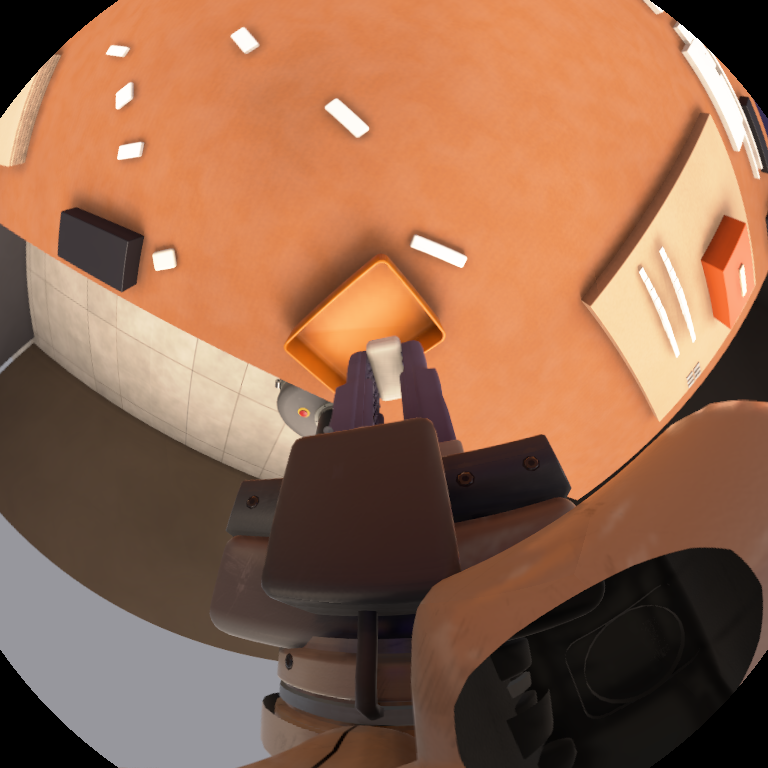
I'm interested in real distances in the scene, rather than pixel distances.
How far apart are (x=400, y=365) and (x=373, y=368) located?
14 millimetres

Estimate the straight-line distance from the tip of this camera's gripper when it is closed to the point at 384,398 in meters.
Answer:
0.018

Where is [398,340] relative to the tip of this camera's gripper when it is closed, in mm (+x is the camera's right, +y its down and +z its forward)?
(4, -12, -17)

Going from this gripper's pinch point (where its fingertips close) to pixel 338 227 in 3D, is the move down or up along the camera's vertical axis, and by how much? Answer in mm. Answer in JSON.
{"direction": "up", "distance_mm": 167}

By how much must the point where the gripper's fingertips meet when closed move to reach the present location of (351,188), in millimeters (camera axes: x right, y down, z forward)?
(-38, -203, 96)

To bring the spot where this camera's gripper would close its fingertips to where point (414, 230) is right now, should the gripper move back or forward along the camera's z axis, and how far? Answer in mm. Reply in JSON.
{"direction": "forward", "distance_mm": 126}

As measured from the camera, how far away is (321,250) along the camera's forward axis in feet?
0.970

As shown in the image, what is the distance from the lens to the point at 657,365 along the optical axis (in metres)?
0.363

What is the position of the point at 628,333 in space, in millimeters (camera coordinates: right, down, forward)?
(392, -81, 326)

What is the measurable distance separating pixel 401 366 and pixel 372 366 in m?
0.015

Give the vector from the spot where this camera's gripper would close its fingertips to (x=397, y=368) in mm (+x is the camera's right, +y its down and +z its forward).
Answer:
(4, 1, -10)

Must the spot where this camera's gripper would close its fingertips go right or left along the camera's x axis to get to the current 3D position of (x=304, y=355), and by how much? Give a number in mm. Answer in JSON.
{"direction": "left", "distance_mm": 105}

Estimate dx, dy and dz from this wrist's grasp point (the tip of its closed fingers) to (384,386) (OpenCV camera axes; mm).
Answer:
(-3, 11, -3)

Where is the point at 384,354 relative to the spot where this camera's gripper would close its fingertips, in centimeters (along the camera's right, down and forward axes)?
(-0.3, -0.5, -1.5)

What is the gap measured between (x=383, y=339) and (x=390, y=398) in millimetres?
36

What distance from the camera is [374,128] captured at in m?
0.211

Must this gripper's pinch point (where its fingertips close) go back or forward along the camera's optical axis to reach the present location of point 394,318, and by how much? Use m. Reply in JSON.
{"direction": "forward", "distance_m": 0.189}

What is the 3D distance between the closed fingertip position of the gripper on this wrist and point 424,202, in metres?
0.223

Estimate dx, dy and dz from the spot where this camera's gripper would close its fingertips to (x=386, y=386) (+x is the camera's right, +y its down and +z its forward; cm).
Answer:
(-0.2, 1.1, -0.3)

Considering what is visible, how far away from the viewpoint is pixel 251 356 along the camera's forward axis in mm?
378
